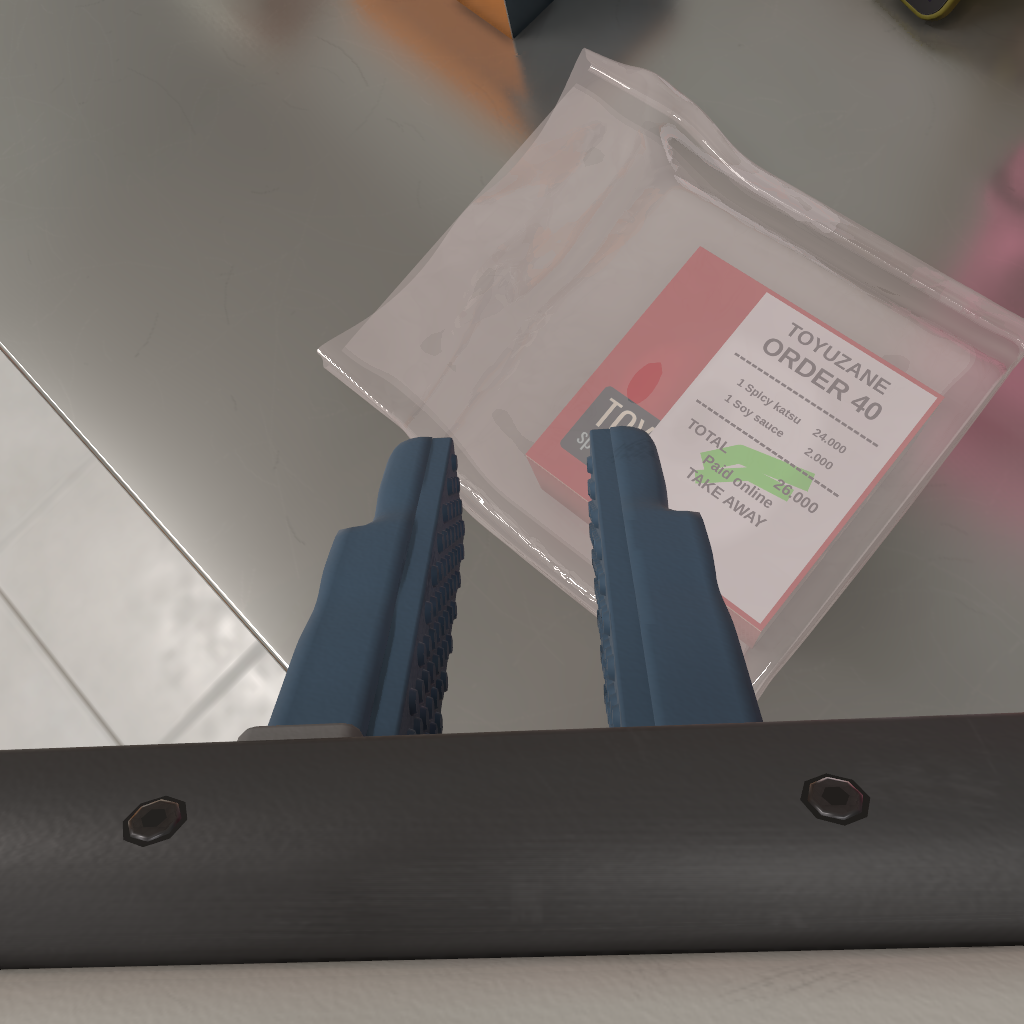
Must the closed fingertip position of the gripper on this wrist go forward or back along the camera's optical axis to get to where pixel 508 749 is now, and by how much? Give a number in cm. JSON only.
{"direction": "back", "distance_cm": 8.8}

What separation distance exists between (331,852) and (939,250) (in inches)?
16.81

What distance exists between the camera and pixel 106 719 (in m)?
1.279

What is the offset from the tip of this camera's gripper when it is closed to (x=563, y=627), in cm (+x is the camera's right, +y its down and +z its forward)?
(1.9, 5.3, 23.7)

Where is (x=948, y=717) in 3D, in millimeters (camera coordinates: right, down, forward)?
(35, 16, 75)

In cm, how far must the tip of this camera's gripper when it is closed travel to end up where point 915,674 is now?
26.9

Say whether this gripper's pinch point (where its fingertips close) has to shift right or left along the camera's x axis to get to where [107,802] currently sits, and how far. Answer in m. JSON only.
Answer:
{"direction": "left", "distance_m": 0.034}

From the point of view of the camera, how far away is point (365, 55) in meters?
0.501

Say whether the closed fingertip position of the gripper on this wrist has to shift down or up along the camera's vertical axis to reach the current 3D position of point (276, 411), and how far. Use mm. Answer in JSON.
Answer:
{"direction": "up", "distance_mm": 43}

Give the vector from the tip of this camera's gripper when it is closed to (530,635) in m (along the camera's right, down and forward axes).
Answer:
(0.006, 0.057, 0.239)

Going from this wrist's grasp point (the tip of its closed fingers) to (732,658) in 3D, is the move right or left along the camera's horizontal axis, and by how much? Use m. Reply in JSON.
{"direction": "right", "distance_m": 0.022}

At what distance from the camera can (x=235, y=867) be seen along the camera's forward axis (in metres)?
0.067

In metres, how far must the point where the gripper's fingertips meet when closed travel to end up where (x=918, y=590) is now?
0.272

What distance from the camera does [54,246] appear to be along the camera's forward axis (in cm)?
50.1

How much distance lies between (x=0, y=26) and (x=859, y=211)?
0.491m

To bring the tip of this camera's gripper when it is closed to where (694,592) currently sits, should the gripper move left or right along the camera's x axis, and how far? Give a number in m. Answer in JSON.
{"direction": "right", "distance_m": 0.020}

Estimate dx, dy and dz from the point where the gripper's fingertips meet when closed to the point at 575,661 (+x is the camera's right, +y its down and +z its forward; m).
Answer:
(0.024, 0.067, 0.232)

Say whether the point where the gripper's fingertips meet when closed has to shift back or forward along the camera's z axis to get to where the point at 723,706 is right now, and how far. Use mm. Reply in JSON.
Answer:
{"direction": "back", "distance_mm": 67}

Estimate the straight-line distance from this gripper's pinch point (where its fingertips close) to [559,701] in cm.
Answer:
24.4

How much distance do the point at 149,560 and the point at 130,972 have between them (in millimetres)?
1361
